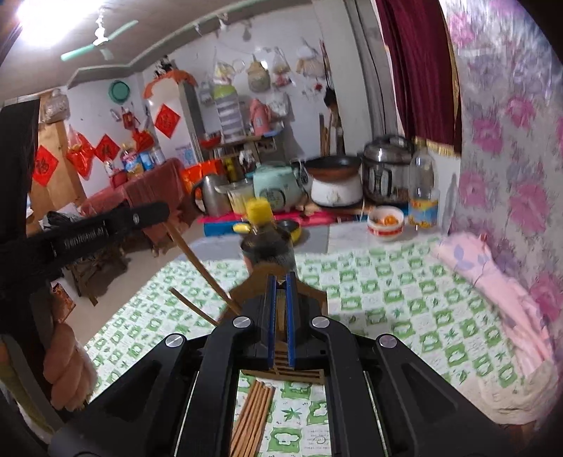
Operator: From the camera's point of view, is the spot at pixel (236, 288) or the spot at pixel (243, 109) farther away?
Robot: The spot at pixel (243, 109)
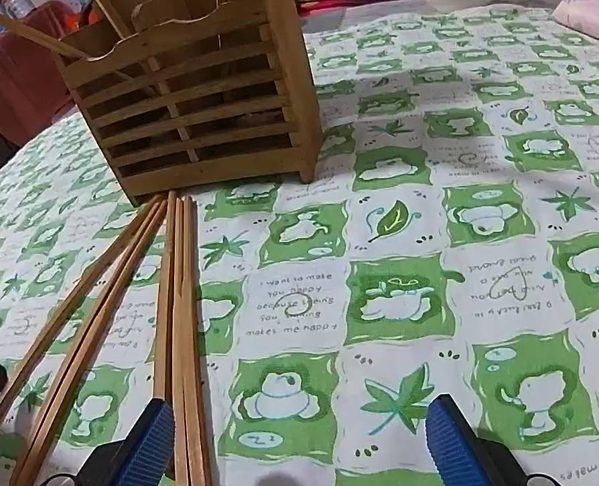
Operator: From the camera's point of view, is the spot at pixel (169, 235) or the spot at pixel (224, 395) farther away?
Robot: The spot at pixel (169, 235)
